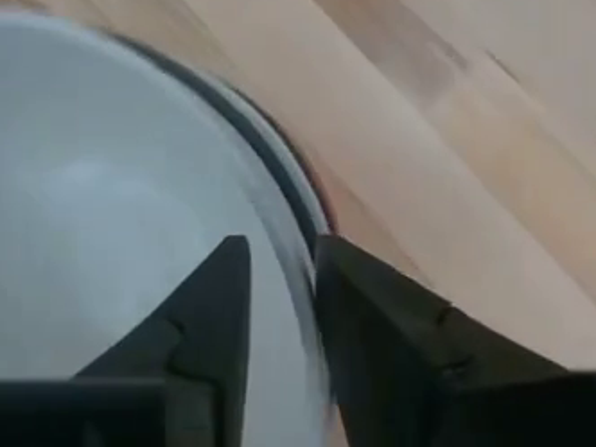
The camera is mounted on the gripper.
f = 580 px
teleop check: sideways distance from claw to the white bowl at <20, 180> (metres)? A rough figure will do. My estimate is 0.07 m left.
Along the approach direction, how far is the white bowl at <20, 180> past the fingertips (metres)? A rough figure will do. About 0.07 m, forward only.
